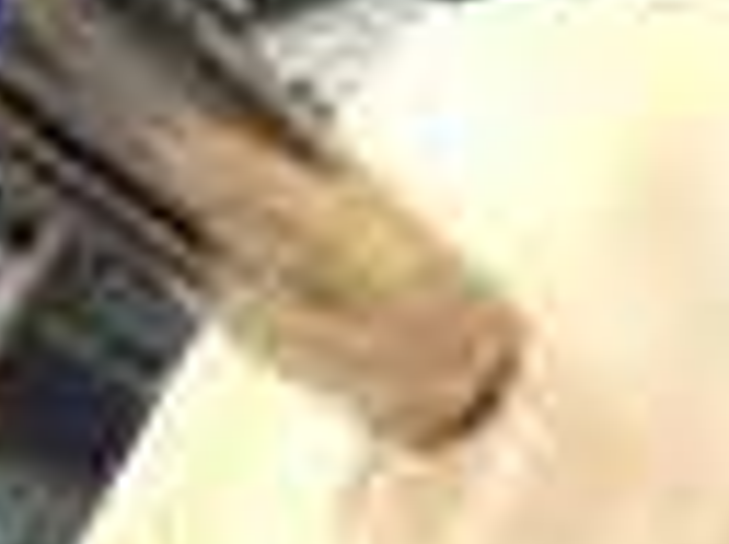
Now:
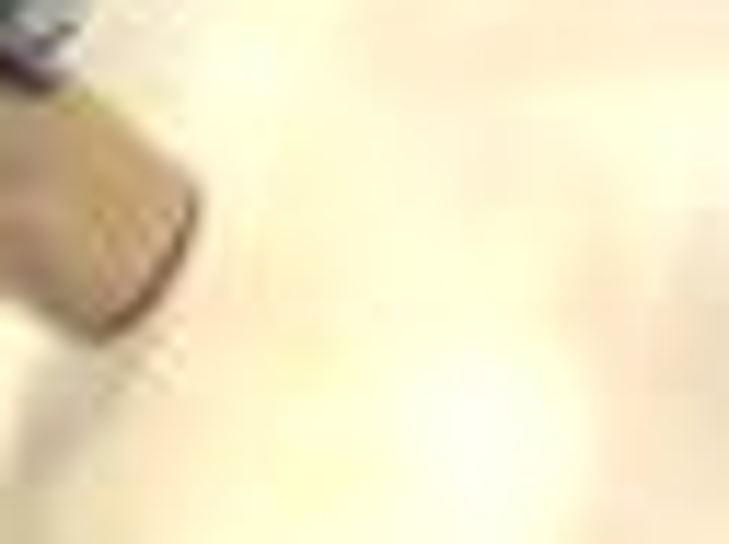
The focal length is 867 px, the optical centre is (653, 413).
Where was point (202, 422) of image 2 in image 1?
[549, 540]
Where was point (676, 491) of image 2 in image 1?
out of view
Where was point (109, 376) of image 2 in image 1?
[440, 484]
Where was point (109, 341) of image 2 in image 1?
[439, 450]
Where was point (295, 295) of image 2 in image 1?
[638, 428]
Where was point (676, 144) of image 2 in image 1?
out of view
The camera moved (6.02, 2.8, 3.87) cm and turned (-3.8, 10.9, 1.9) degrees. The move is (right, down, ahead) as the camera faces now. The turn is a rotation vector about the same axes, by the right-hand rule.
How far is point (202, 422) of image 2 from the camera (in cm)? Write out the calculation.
In image 1: (549, 540)
Lens distortion: too large to triangulate
Estimated depth ≈ 30.0 cm
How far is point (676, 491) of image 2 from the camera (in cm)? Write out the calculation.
In image 1: out of view, so can't triangulate
Estimated depth ≈ 22.0 cm
